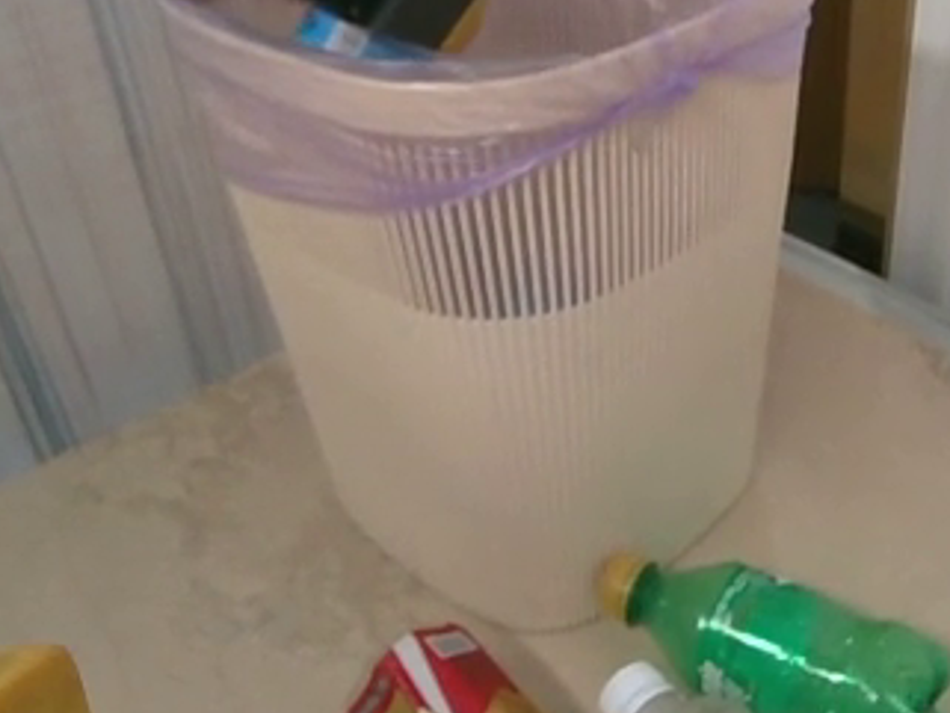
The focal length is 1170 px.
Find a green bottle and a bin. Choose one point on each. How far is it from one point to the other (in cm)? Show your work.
Green bottle: pixel (827, 673), depth: about 49.3 cm
Bin: pixel (513, 238), depth: about 43.7 cm
Difference in the image plane: about 22.2 cm
Depth difference = 49.3 - 43.7 = 5.6 cm
Straight-line distance = sqrt(difference in the image plane^2 + depth difference^2) = sqrt(22.2^2 + 5.6^2) = 22.9 cm
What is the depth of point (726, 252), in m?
0.51
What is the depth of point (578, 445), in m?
0.51
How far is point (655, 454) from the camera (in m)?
0.54
